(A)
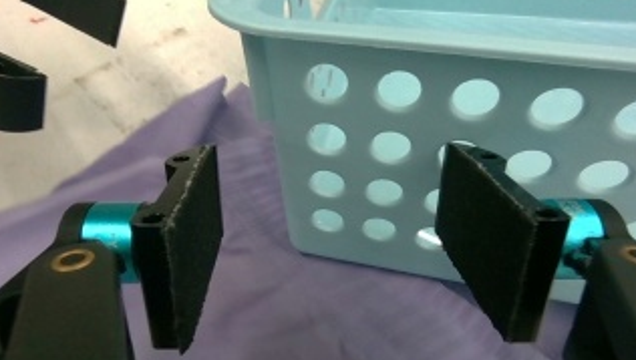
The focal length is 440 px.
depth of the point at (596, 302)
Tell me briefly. 2.6 in from the camera.
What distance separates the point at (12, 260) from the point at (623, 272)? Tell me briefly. Around 7.8 in, point to point.
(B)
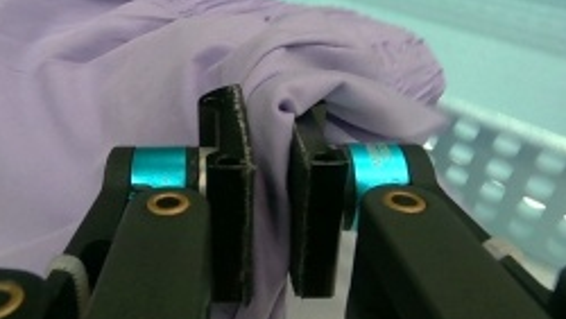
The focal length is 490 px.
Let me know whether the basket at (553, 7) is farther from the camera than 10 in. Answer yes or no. yes
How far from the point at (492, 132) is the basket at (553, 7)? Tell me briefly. It comes to 8.0 in.
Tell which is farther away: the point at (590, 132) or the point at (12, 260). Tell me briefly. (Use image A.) It's the point at (12, 260).
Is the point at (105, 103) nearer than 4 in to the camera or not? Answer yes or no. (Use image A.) no
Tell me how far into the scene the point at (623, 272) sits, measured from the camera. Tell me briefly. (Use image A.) I'd say 2.5 in.
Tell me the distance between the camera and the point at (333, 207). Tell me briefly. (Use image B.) 3.5 in.
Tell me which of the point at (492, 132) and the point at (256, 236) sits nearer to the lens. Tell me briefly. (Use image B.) It looks like the point at (256, 236) is nearer.
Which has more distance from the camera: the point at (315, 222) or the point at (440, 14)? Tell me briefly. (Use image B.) My answer is the point at (440, 14).
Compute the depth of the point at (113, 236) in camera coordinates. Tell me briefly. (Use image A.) I'd estimate 3.0 in.
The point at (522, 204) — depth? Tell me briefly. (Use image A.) I'd say 2.8 in.
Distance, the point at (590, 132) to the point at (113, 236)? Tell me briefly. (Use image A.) Somewhere around 3.6 in.
